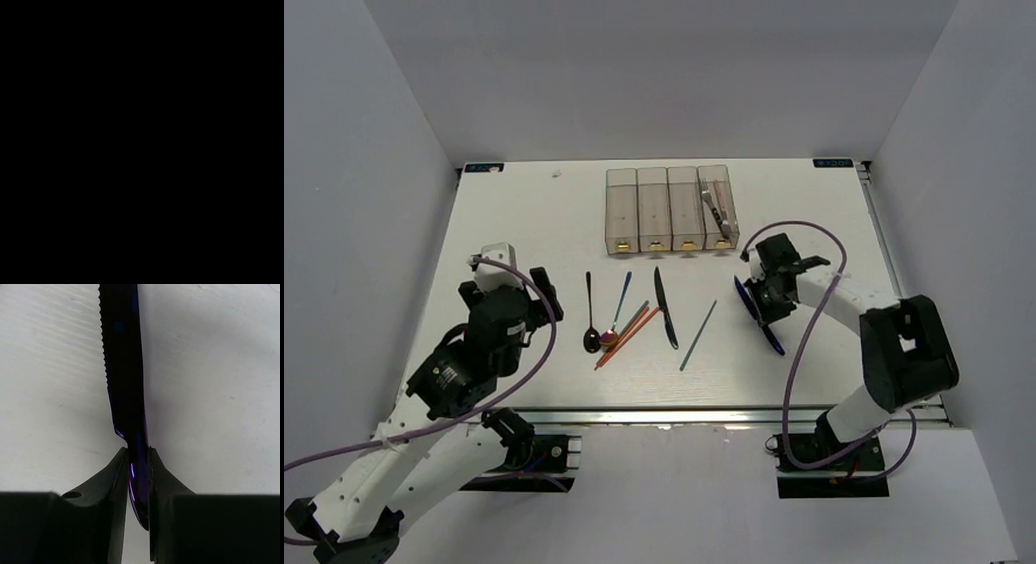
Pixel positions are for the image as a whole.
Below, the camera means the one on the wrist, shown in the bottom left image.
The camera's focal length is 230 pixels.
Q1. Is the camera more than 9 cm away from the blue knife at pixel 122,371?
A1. yes

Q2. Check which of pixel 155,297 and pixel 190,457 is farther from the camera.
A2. pixel 190,457

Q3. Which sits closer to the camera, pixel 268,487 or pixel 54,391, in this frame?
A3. pixel 54,391

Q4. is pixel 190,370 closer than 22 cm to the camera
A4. yes

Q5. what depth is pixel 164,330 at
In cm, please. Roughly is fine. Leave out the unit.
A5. 12

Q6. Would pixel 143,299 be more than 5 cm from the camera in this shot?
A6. yes

